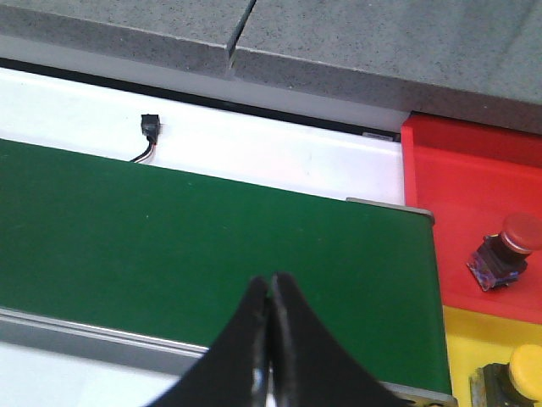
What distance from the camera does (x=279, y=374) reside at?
0.284 feet

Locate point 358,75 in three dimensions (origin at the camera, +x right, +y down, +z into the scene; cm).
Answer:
(10.0, -13.1, 46.2)

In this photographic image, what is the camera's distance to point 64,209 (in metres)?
0.34

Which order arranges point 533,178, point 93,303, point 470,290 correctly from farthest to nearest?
point 533,178 > point 470,290 > point 93,303

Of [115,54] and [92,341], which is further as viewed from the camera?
[115,54]

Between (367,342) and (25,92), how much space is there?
50.1 cm

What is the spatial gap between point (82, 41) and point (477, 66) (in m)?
0.46

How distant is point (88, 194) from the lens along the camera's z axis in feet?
1.14

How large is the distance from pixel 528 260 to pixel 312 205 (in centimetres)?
24.4

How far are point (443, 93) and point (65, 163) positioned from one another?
0.39 meters

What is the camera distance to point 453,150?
1.704 feet

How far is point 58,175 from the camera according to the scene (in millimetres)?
357

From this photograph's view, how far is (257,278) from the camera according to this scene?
11.1 cm

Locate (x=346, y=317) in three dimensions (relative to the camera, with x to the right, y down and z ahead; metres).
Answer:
(0.056, 0.089, 0.300)

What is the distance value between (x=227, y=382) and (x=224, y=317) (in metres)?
0.23

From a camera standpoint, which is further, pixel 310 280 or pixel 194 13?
pixel 194 13

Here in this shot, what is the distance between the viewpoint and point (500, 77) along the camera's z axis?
1.550ft

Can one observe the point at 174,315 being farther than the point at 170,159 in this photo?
No

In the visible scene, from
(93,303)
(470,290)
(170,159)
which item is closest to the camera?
(93,303)

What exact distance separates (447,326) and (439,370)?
95mm

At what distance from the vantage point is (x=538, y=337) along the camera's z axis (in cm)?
36.1

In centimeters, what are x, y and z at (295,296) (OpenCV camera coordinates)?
(0.7, 2.4, 9.9)

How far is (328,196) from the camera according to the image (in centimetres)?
46.2
